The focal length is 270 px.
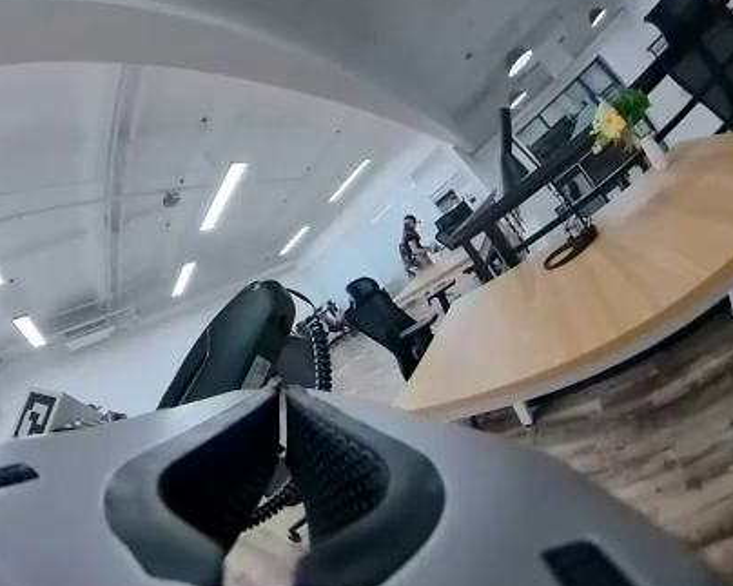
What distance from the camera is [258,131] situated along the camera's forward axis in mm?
3073

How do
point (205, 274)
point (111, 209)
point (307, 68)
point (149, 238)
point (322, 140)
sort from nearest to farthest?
point (307, 68), point (111, 209), point (149, 238), point (322, 140), point (205, 274)

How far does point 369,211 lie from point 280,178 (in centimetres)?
216.0

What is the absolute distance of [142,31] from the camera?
17.56 inches

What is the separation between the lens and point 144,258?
3.392 metres

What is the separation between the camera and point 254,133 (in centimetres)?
305.9

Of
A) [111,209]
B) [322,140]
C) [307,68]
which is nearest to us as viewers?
[307,68]

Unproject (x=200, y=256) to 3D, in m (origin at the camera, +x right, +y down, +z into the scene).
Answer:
(-3.139, -0.640, 4.547)

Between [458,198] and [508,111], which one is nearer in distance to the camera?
[508,111]

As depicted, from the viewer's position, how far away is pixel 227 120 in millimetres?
2537

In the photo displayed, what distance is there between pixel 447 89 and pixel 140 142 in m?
4.927

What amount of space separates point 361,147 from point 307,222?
2.016 m

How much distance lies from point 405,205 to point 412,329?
4.652 m

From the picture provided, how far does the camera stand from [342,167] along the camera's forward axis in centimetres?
545.3

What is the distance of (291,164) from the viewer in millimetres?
4259

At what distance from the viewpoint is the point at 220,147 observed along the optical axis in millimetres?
2821

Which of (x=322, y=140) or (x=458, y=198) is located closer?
(x=322, y=140)

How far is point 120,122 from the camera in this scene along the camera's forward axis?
1411 millimetres

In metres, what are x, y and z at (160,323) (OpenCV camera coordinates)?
(-3.741, 0.705, 4.171)

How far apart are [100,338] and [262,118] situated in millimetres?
4537

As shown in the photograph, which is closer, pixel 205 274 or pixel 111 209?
pixel 111 209

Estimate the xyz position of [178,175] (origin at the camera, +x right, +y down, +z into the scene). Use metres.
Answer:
(-2.281, -1.452, 2.646)

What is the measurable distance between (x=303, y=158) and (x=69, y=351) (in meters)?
5.431
